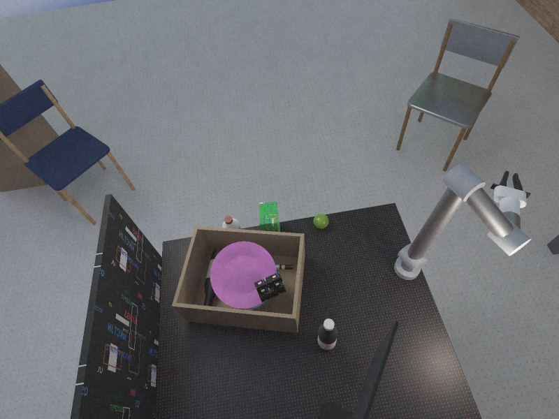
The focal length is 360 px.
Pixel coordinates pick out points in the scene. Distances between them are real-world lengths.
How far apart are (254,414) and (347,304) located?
46.7 cm

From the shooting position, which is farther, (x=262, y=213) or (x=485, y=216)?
(x=262, y=213)

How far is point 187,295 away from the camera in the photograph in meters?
1.25

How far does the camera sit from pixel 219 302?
131.6 centimetres

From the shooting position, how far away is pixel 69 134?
2535mm

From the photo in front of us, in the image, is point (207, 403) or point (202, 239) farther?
point (202, 239)

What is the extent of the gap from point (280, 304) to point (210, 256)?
343mm

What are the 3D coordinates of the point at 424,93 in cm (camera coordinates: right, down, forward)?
(100.5, -80.1, 247.8)

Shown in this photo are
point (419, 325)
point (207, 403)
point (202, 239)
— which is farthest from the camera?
point (202, 239)

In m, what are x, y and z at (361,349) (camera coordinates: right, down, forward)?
(0.274, 0.467, 1.192)

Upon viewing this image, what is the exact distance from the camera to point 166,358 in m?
1.23

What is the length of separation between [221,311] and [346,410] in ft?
1.59

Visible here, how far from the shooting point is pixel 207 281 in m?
1.30

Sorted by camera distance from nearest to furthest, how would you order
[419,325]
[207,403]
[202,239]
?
[207,403] < [419,325] < [202,239]

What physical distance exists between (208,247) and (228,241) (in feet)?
0.38

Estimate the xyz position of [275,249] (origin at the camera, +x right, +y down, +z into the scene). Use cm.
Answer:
(-1.5, 15.3, 136.3)

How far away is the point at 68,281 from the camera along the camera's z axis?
2.41 meters

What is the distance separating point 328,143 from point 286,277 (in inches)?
70.65

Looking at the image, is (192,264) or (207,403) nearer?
(207,403)

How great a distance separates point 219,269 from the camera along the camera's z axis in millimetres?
1203

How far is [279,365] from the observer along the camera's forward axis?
1.18 metres

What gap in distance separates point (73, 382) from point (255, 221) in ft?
4.75

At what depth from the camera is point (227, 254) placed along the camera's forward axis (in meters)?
1.22
